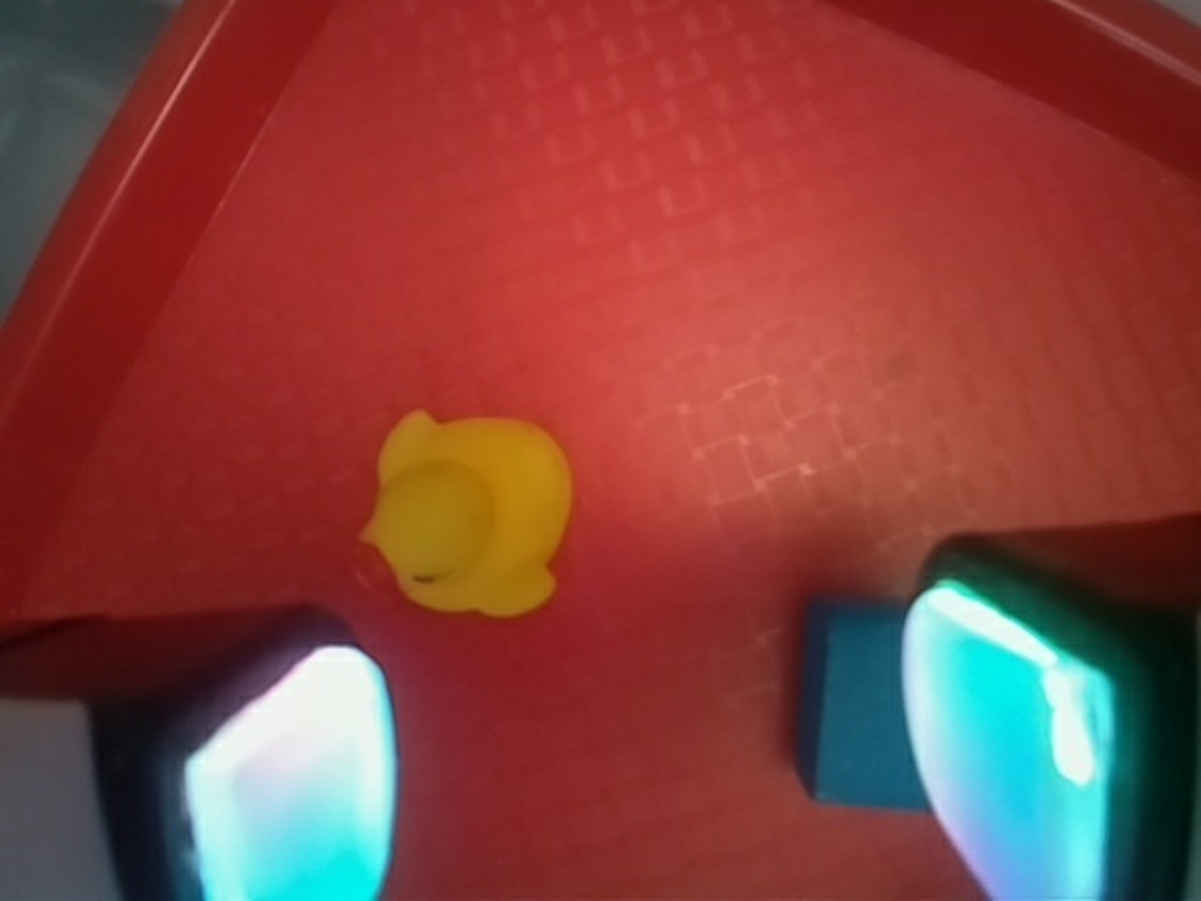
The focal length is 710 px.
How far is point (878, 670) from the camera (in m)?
0.107
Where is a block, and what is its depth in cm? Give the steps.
Position in the image: (855, 732)
Edge pixels: (862, 600), (862, 805)
Size in pixels = 805 - 600 = 205 px
Actual size ≈ 3.1 cm
Depth = focal length * actual size / size in pixels = 710 * 3.1 / 205 = 10.7 cm
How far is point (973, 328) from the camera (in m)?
0.127
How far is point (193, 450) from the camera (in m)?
0.126
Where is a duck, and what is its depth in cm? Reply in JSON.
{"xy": [474, 512], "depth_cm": 10.6}
